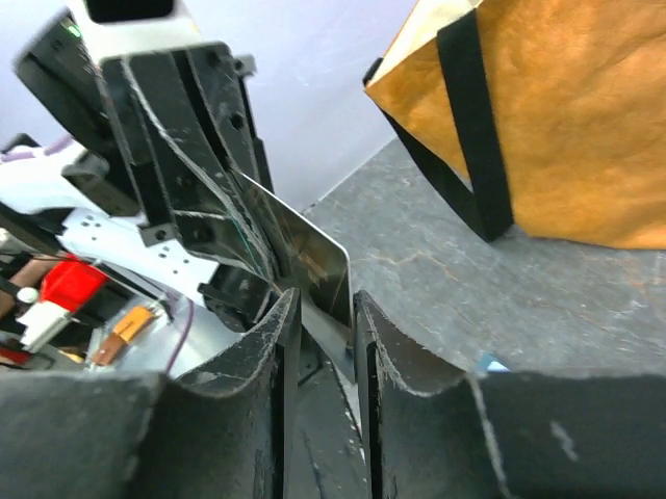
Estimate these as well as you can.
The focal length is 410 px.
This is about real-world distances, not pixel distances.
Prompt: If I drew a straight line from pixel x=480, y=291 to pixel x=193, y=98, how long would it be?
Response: Around 36.0 centimeters, point to point.

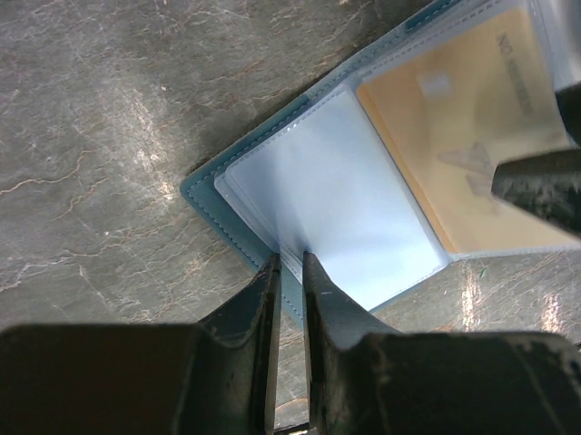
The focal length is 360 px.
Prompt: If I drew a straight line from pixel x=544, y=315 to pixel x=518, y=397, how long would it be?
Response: Around 20.7 centimeters, point to point.

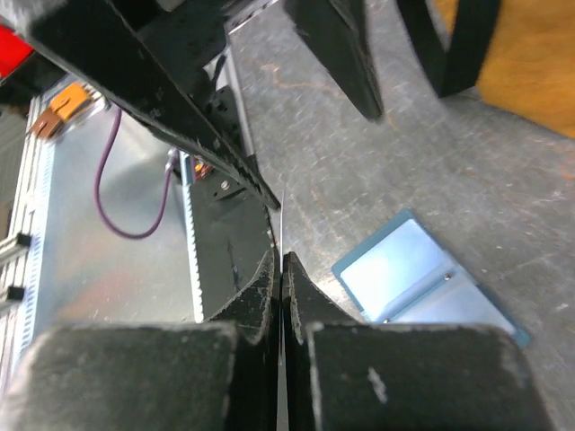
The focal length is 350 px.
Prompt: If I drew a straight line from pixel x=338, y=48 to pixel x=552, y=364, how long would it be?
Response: Around 29.6 centimeters, point to point.

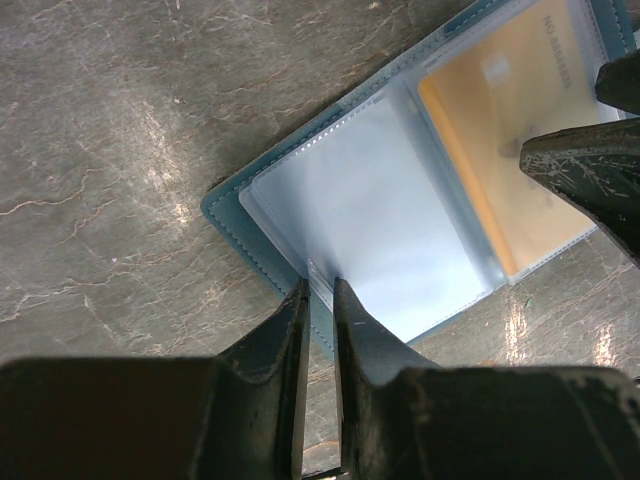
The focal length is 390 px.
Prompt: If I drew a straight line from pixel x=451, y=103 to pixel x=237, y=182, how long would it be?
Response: Around 7.8 centimeters, point to point.

